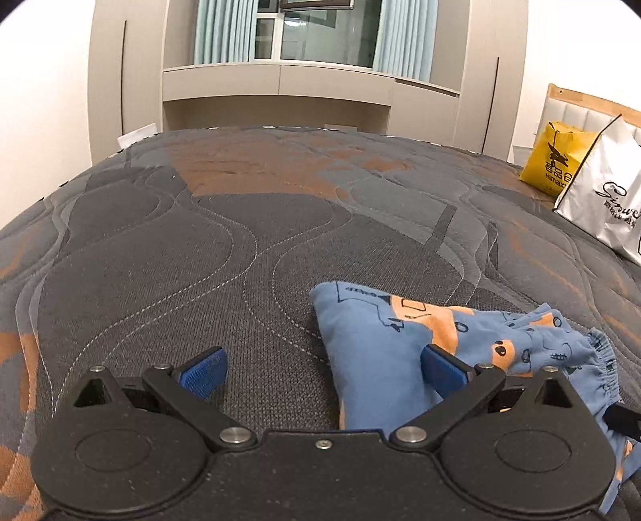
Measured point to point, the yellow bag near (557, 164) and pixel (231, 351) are 97 centimeters apart.
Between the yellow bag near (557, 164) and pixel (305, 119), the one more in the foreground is the yellow bag near (557, 164).
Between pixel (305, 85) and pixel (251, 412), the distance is 166 centimeters.
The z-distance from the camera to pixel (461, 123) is 159 centimeters.
